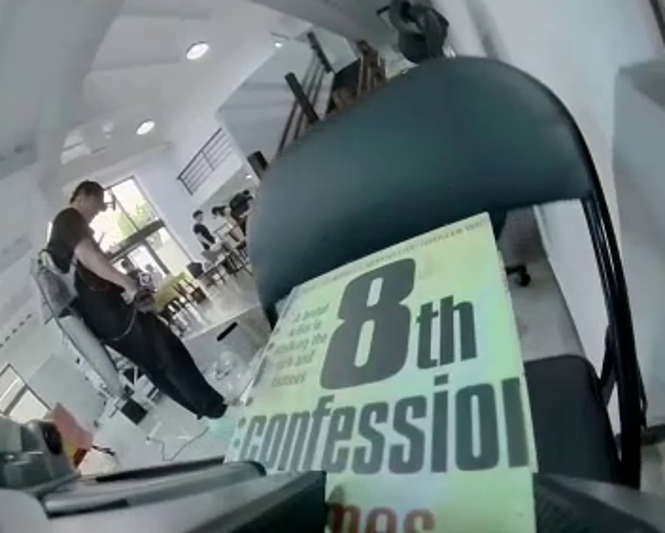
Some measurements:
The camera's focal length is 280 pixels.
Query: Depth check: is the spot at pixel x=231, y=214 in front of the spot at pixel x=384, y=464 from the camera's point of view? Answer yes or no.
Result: no
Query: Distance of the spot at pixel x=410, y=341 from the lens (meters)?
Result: 0.106 m
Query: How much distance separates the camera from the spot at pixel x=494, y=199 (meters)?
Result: 0.227 m
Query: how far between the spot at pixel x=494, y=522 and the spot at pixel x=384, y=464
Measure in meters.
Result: 0.042 m
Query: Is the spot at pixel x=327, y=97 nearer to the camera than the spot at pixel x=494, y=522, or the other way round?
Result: the spot at pixel x=494, y=522
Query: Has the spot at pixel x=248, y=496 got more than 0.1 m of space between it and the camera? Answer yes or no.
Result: no
